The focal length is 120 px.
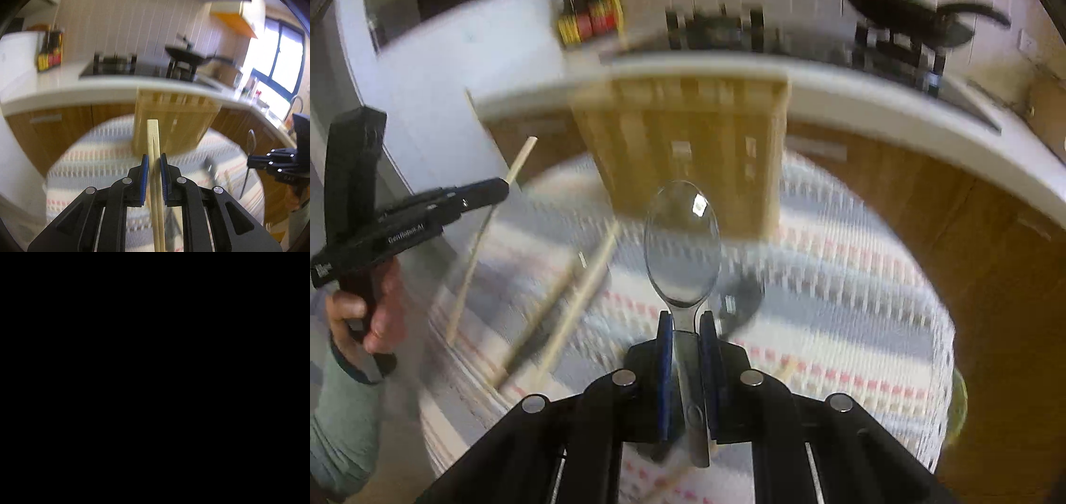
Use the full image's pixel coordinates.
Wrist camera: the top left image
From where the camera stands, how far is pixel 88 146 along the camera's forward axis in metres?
0.26

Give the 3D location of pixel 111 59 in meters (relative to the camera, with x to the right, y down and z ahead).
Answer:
(-0.215, -0.344, 0.490)

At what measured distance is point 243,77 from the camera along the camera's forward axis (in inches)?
38.12

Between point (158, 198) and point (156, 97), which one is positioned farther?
point (156, 97)

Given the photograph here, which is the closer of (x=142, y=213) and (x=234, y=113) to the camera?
(x=142, y=213)

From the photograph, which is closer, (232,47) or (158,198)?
(158,198)

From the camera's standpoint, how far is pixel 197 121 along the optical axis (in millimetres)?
242

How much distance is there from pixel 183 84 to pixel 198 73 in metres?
0.76

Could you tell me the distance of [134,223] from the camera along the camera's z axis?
0.16 metres

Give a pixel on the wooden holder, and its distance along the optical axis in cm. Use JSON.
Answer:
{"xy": [174, 124], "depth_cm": 22.4}

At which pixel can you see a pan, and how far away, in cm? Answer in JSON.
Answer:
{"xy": [190, 56], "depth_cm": 53.5}

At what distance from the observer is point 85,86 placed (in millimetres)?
266

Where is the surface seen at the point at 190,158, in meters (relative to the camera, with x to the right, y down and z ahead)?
(0.095, 0.080, 0.300)

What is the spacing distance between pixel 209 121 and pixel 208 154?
117 millimetres

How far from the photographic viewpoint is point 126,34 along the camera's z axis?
62.8cm

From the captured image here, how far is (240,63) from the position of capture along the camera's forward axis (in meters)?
0.95

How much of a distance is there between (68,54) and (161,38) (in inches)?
27.51

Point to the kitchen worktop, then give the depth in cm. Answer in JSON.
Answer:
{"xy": [58, 85], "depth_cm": 25.1}

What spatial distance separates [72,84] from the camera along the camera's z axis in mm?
265

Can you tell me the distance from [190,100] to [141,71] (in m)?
0.31
